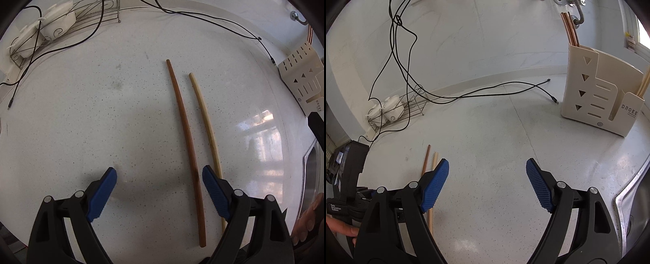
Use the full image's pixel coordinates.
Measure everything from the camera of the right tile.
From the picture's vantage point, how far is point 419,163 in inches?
10.26

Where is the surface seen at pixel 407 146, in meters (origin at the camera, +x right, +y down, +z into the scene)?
(-0.237, 0.053, 0.312)

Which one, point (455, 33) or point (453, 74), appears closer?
point (455, 33)

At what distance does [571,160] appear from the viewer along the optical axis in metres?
0.19

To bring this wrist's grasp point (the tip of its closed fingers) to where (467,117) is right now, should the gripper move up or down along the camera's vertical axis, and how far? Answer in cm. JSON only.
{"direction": "up", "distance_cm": 6.7}

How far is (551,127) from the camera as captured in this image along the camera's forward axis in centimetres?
25.7

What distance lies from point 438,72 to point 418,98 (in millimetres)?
148

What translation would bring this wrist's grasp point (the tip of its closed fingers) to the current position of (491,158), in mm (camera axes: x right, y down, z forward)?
(8, 22, 109)

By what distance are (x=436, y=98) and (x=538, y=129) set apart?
0.41 meters

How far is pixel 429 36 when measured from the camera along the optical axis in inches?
12.14

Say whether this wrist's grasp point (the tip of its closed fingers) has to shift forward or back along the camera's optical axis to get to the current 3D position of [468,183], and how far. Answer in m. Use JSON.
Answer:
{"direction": "forward", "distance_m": 0.080}

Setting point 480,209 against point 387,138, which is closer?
point 480,209

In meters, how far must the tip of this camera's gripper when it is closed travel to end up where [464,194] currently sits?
0.11

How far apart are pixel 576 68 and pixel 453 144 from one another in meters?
0.32

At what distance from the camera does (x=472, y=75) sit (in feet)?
1.45

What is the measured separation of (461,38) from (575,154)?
467 millimetres

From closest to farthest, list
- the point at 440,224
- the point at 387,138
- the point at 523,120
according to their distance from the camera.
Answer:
the point at 440,224
the point at 523,120
the point at 387,138

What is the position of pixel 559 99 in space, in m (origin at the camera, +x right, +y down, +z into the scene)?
(0.218, -0.088, 0.323)

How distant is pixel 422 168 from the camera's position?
249mm

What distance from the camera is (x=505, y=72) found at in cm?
44.1

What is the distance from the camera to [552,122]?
0.881 feet

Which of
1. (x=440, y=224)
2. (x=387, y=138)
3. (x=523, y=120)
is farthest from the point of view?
(x=387, y=138)

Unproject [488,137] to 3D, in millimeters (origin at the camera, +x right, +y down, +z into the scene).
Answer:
(4, 19, 279)

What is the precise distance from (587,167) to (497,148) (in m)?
0.19

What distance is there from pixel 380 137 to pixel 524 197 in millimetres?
556

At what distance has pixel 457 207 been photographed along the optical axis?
0.18 m

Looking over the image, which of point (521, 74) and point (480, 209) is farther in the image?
point (521, 74)
